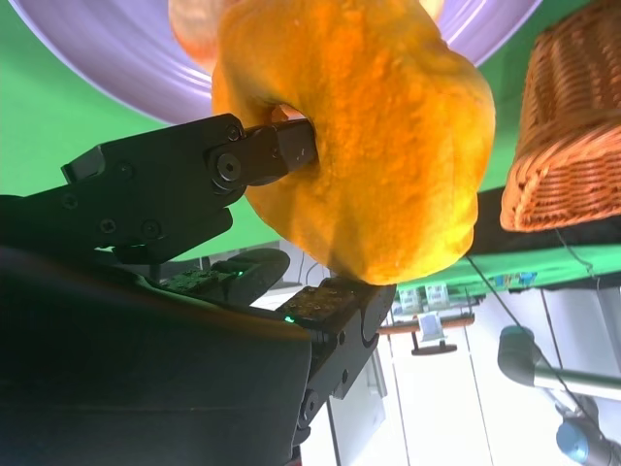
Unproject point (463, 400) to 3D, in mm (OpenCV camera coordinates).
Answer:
(694, 793, 1755)

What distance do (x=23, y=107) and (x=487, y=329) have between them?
193.9cm

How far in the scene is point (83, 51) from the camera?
15.8 cm

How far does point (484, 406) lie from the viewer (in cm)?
174.2

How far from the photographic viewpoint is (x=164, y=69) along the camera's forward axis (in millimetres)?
185

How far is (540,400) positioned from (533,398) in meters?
0.030

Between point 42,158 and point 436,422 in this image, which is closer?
point 42,158

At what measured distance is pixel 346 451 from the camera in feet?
3.581

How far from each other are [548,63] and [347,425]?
1.161 m

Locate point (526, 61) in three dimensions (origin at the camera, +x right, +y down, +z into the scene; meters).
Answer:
(0.127, -0.103, 0.225)

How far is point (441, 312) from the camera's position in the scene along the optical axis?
0.841 meters

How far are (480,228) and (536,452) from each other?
142.1 centimetres

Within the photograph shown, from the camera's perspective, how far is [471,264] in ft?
2.507

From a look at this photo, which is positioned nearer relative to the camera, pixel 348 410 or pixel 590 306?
pixel 348 410

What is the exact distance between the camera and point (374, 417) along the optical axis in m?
1.339

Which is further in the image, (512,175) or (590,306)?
(590,306)

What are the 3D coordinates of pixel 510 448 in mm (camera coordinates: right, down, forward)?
(871, 966, 1661)

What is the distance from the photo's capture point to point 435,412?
1.776 m

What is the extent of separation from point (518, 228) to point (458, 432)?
5.855ft

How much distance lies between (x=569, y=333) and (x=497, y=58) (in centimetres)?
179.3

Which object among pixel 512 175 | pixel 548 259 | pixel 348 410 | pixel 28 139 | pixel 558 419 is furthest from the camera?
pixel 558 419

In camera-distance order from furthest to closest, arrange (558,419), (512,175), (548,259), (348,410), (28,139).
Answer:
(558,419)
(348,410)
(548,259)
(28,139)
(512,175)

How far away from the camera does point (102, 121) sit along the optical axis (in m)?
0.232
